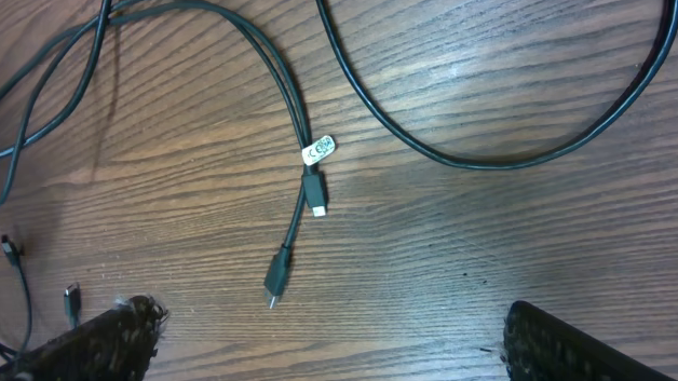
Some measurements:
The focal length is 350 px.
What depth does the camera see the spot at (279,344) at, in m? It's 0.26 meters away.
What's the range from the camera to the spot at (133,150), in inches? Close to 10 inches.
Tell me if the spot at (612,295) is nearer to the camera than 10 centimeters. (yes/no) no
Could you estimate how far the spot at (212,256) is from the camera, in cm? 26 centimeters, roughly.
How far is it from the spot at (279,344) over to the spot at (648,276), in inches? About 9 inches, straight-line.
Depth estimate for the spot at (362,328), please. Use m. 0.23 meters or so.
